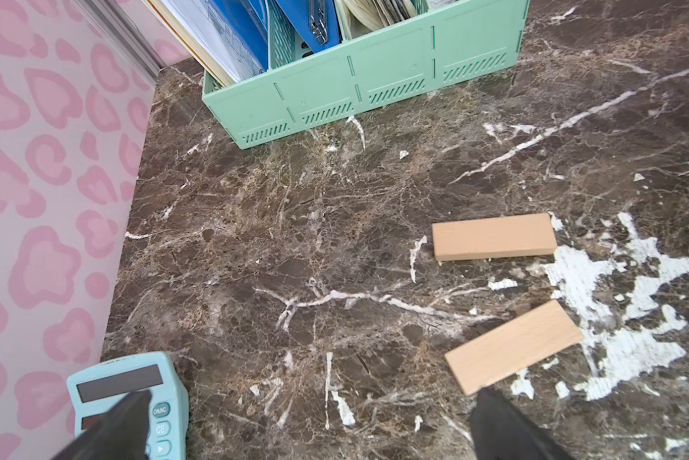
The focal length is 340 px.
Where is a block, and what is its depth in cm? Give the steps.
Position in the image: (537, 334)
Edges: (454, 374), (570, 318)
Apparent size = √((570 − 454)² + (374 − 318)²) = 129 px
True size ≈ 9.0 cm
Depth = focal length × true size ÷ apparent size = 340 × 9.0 ÷ 129 = 23.7 cm
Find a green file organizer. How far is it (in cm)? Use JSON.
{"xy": [460, 42], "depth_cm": 32.8}
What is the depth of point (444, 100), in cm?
36.9
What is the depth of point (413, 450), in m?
0.254
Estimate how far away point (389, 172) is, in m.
0.357
